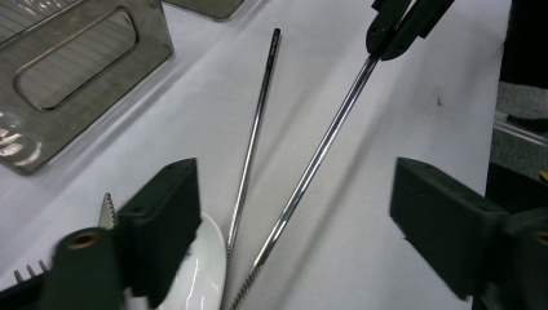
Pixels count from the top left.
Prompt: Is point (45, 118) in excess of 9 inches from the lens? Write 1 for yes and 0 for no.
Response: 0

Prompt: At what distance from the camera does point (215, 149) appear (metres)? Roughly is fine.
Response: That's 0.20 metres.

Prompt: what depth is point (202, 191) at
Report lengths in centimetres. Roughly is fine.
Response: I'd estimate 19 centimetres.

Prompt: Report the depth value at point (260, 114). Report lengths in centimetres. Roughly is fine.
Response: Estimated at 22 centimetres.

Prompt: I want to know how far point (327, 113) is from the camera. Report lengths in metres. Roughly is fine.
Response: Maybe 0.23 metres.

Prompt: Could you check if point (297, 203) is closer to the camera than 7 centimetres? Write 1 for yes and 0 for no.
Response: 0

